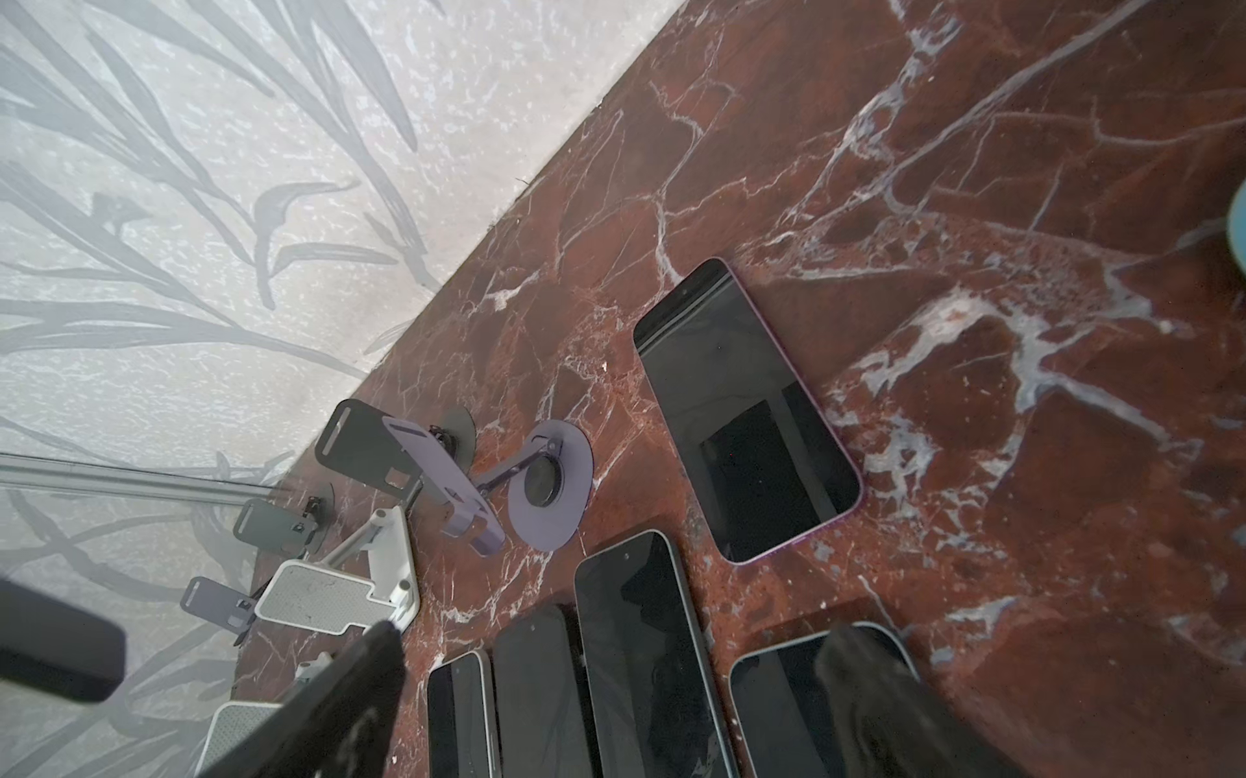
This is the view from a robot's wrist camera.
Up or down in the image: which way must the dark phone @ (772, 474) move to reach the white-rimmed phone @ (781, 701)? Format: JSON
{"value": "down"}
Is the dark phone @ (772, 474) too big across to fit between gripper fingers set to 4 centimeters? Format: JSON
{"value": true}
